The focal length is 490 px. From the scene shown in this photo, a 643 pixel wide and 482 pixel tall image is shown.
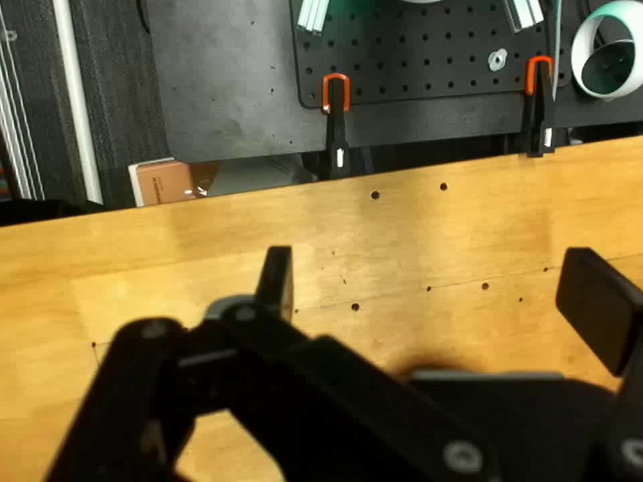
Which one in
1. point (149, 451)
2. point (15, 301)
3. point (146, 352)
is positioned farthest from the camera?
point (15, 301)

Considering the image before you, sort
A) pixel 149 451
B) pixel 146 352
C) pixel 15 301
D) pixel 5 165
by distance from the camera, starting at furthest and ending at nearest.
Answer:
pixel 5 165, pixel 15 301, pixel 146 352, pixel 149 451

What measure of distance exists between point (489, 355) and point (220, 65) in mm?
451

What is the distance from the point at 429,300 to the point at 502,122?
223mm

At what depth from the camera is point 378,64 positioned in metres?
0.548

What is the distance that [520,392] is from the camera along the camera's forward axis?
9.0cm

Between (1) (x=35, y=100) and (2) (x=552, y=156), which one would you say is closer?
(2) (x=552, y=156)

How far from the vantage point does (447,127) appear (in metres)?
0.559

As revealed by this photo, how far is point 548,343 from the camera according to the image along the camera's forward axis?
1.890ft

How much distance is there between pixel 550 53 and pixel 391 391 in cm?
58.2

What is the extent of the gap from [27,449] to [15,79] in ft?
3.467

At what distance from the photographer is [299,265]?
55.5 centimetres

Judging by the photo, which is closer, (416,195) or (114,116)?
(416,195)

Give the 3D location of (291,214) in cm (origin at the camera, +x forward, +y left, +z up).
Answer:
(55.0, 3.4, 3.0)

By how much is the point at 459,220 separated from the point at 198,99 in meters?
0.321

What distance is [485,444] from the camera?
0.222ft

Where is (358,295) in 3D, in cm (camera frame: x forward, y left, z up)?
(56.1, -4.3, -6.2)

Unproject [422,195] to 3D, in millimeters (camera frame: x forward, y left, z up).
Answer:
(556, -116, 52)

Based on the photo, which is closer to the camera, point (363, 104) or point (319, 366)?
point (319, 366)

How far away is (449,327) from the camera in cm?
56.9

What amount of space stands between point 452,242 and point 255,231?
225 millimetres

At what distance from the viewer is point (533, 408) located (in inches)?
3.37

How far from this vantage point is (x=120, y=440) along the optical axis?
0.078 m
